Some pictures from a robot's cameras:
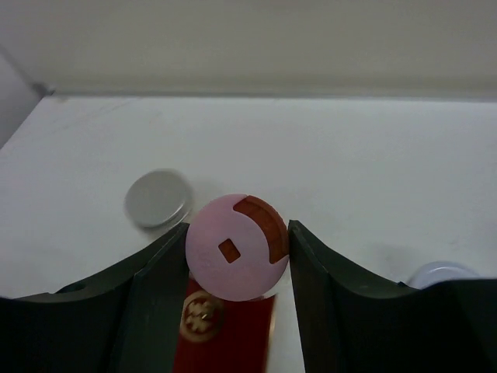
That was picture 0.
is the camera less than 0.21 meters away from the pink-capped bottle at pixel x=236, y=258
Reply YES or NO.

YES.

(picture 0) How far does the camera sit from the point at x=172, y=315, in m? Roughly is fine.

0.11 meters.

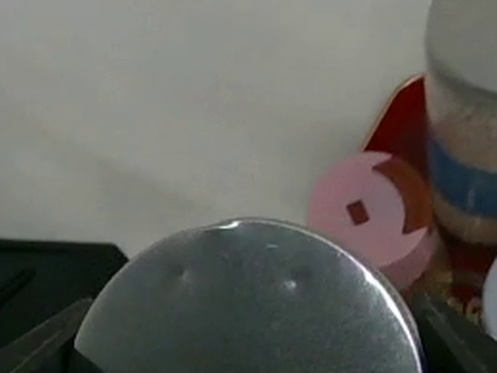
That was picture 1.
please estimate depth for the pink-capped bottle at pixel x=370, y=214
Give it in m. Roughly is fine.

0.27 meters.

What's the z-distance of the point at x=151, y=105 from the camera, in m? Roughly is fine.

0.45 meters.

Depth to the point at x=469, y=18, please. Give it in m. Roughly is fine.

0.25 meters.

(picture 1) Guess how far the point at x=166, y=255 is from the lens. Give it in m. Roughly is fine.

0.12 meters.

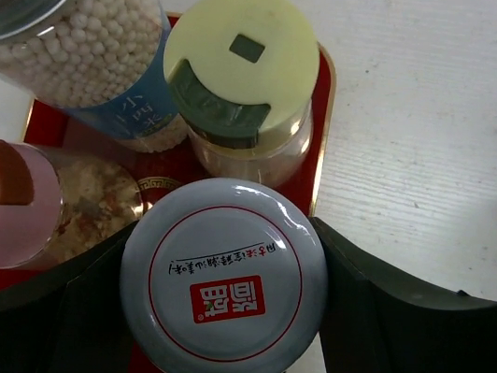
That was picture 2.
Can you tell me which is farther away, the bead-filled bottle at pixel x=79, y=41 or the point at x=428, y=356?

The bead-filled bottle at pixel x=79, y=41.

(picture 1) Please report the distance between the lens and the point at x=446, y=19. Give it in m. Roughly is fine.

0.25 meters.

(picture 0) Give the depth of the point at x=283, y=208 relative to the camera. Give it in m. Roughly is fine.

0.41 meters.

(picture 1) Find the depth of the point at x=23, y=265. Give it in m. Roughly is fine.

0.26 meters.

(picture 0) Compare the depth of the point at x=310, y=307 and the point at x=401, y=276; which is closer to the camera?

The point at x=310, y=307.

